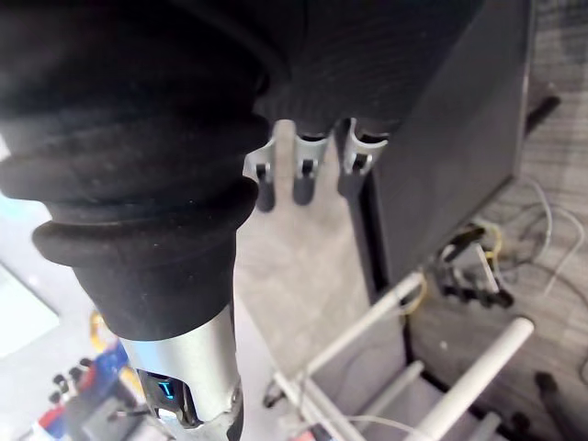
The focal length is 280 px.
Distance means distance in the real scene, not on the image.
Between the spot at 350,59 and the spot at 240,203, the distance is 4.3 centimeters.
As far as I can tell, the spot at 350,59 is 6.4 centimeters from the camera.
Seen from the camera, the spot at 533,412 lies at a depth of 104.3 centimeters.
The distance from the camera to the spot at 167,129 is 4.8 centimeters.
